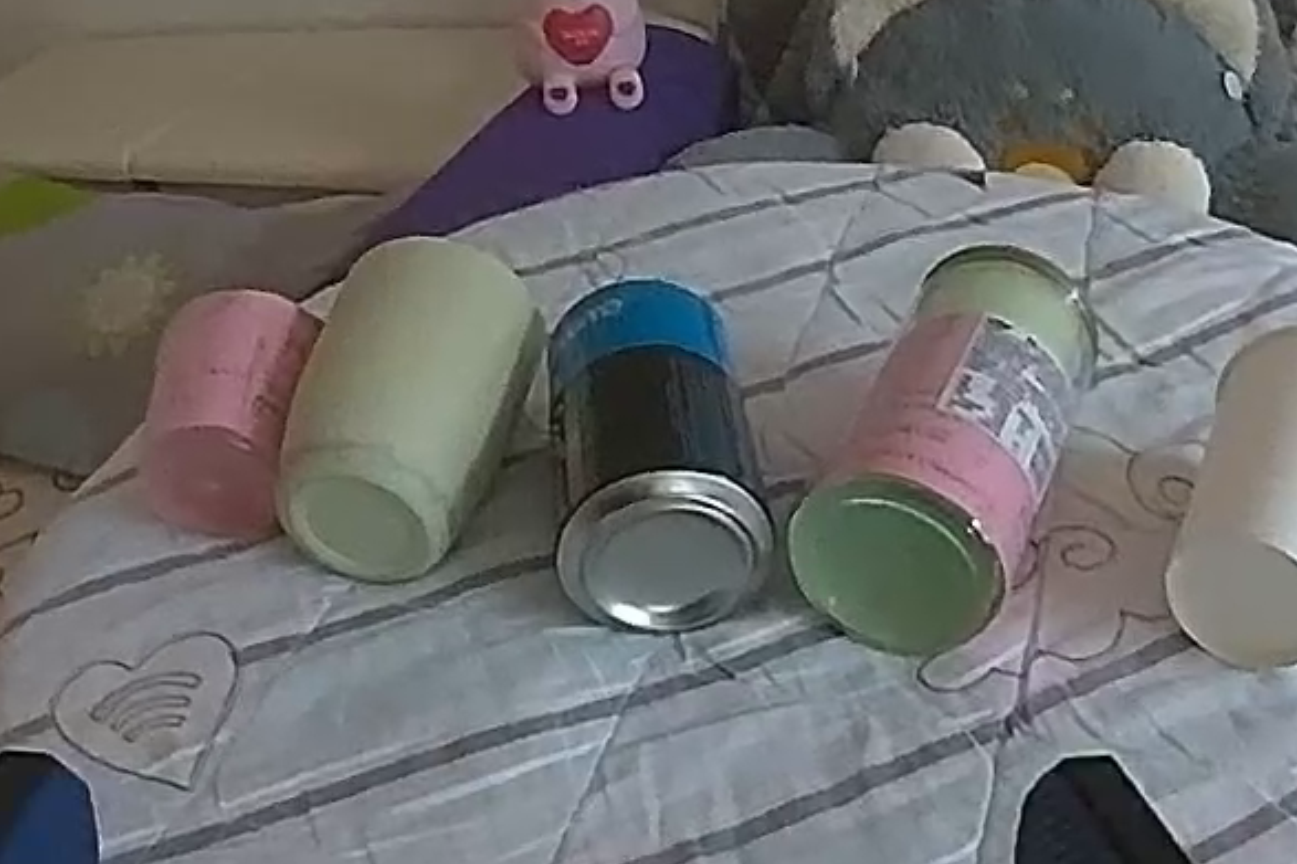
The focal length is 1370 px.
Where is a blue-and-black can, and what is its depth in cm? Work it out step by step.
Location: (670, 542)
Endpoints: (560, 458), (755, 451)
Span in the image = √((755 − 560)² + (458 − 451)²) = 195 px
Actual span ≈ 5.8 cm
Depth = focal length × actual span / span in the image = 1370 × 5.8 / 195 = 40.7 cm
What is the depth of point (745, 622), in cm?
41.4
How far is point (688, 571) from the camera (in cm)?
40.0
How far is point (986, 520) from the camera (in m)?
0.362
